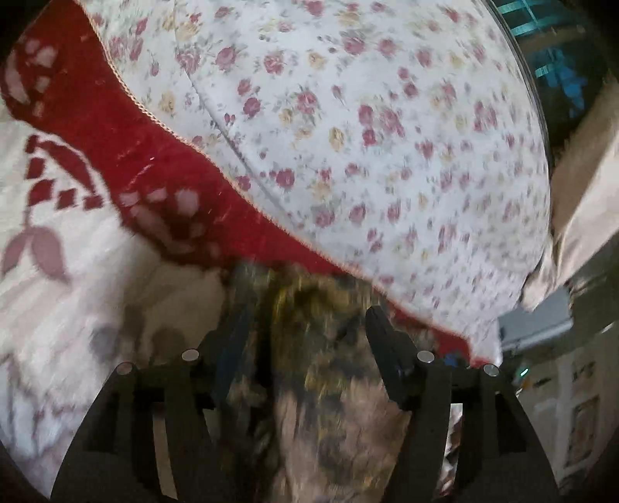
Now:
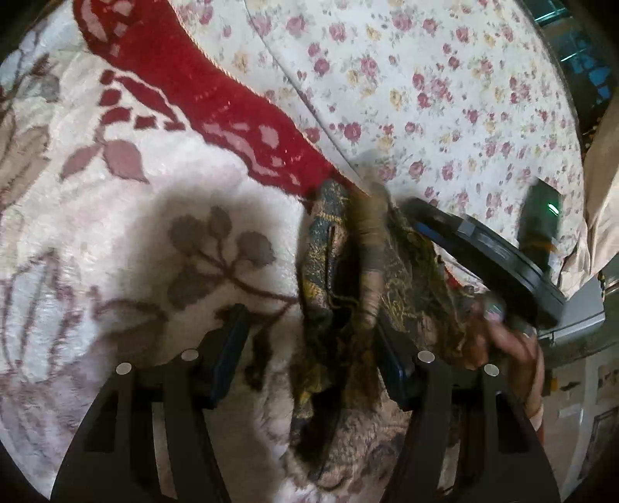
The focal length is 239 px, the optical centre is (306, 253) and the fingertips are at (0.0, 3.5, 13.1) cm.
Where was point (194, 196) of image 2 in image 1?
[110, 294]
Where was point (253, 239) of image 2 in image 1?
[168, 334]
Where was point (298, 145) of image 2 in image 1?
[225, 201]
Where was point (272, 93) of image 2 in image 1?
[200, 139]
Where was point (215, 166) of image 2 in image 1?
[127, 256]
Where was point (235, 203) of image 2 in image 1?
[149, 296]
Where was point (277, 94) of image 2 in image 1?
[204, 140]
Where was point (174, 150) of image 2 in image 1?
[89, 239]
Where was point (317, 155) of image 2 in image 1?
[245, 208]
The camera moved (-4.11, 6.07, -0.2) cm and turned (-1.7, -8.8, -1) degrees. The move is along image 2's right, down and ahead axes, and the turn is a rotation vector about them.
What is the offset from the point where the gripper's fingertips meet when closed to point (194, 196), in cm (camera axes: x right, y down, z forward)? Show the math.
Same point in image 1: (110, 294)
Lens distortion: too large to triangulate
Depth ≈ 13.3 cm
Right of the camera ≈ -6.9 cm
Down from the camera ≈ -3.5 cm
Offset = (right, down, depth) − fingertips = (-6.9, -3.5, 13.3) − (0.0, 3.5, 13.1) = (-6.9, -7.0, 0.2) cm
If I closed now, would that point be between the fingertips? no
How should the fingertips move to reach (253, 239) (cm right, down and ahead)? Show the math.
Same point in image 1: (168, 334)
Lens distortion: too large to triangulate
Depth ≈ 15.8 cm
Right of the camera = (x − centre x) × depth ÷ focal length = (253 − 306) × 15.8 ÷ 239 = -3.5 cm
Down from the camera = (y − centre y) × depth ÷ focal length = (239 − 253) × 15.8 ÷ 239 = -0.9 cm
Offset = (right, down, depth) − fingertips = (-3.5, -0.9, 15.8) − (0.0, 3.5, 13.1) = (-3.5, -4.4, 2.7) cm
If I closed now, would that point be between the fingertips? no
